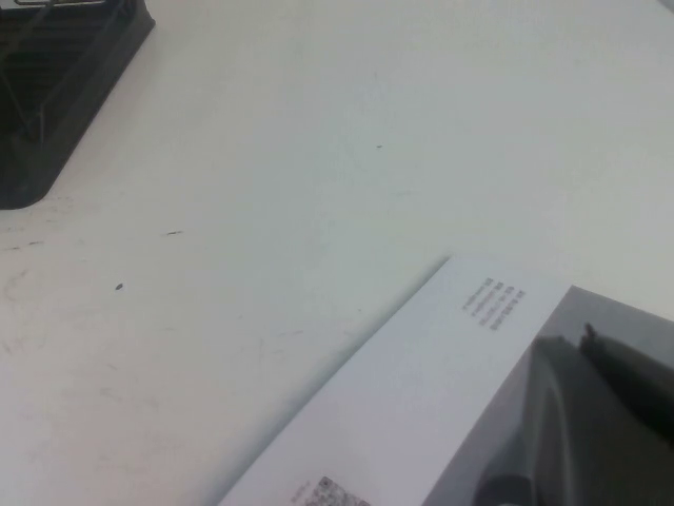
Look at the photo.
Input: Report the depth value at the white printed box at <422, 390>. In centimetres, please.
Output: about 25.7cm
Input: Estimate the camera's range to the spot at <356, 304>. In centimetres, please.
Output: about 30.6cm
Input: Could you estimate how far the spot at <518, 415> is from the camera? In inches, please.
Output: about 9.6in
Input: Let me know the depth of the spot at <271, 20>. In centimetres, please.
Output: about 59.2cm
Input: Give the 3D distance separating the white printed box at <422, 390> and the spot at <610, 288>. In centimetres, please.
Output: about 10.9cm
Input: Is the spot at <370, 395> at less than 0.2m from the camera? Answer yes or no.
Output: no
